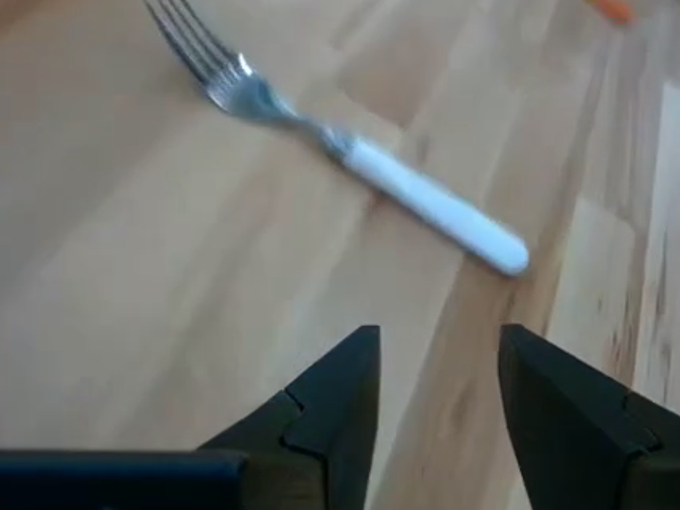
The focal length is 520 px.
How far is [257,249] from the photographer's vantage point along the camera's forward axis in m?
0.180

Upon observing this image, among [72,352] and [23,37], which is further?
[23,37]

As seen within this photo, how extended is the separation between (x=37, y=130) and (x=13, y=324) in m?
0.065

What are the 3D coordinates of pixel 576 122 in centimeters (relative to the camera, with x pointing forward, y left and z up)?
(26.9, -12.8, 7.2)

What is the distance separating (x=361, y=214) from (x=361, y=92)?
6.3cm

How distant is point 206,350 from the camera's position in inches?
6.31

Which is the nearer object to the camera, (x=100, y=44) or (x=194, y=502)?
(x=194, y=502)

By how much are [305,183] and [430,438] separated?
10.1 centimetres

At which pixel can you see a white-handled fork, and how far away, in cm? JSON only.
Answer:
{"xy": [396, 183], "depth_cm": 20.3}

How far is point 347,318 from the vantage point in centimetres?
17.8

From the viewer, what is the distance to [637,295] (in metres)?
0.226

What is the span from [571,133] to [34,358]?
251 millimetres

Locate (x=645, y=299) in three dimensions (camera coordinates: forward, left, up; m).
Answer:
(0.226, -0.142, -0.020)

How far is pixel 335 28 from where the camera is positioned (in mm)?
241

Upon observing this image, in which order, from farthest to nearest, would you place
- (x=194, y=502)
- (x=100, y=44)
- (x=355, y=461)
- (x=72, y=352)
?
(x=100, y=44) > (x=72, y=352) > (x=355, y=461) > (x=194, y=502)

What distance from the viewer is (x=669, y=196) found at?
267mm

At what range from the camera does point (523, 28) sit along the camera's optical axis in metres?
0.292

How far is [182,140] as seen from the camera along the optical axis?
0.190 metres
